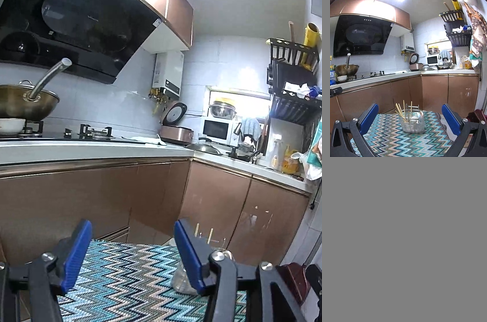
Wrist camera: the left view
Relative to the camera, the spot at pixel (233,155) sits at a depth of 45 inches.
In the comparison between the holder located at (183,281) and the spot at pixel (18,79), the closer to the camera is the holder located at (183,281).
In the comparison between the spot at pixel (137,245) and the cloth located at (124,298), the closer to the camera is the cloth located at (124,298).
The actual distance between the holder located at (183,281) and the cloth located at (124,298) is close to 6 inches.
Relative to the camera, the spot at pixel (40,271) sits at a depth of 2 inches.
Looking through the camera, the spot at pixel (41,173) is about 15 inches away.
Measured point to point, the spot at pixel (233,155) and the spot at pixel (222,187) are 9 inches apart.
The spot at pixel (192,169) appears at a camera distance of 49 inches.
